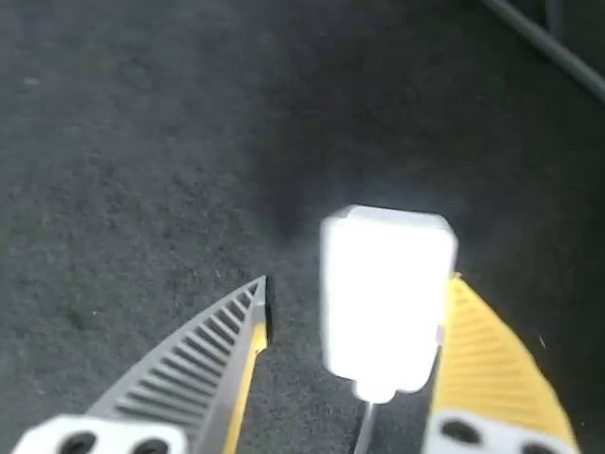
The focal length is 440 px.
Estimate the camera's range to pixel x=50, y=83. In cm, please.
That's 12.2 centimeters.
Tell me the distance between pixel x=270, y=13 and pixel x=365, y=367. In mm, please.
About 97 millimeters apart.
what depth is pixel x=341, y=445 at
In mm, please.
Depth: 161 millimeters.
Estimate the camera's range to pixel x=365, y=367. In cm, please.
That's 11.9 centimeters.
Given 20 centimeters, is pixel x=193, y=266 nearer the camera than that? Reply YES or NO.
YES.
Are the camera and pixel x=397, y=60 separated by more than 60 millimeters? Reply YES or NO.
YES.
